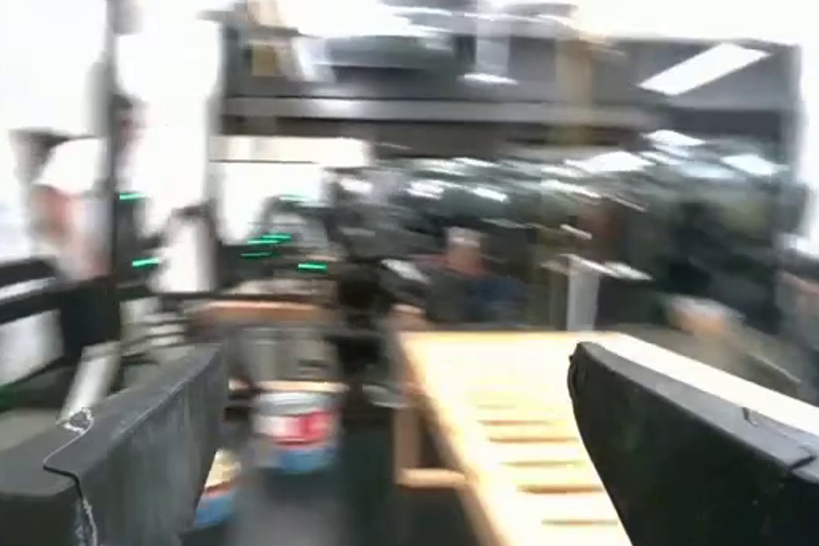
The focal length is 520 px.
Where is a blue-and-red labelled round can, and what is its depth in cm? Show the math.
Pixel: (296, 423)
Edge pixels: (296, 393), (296, 471)
Size in the image = 471 - 393 = 78 px
Real size ≈ 8.9 cm
Depth = focal length * real size / size in the image = 520 * 8.9 / 78 = 59.3 cm
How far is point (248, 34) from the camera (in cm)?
346.2
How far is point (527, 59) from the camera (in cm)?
349.5
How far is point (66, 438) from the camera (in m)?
0.07
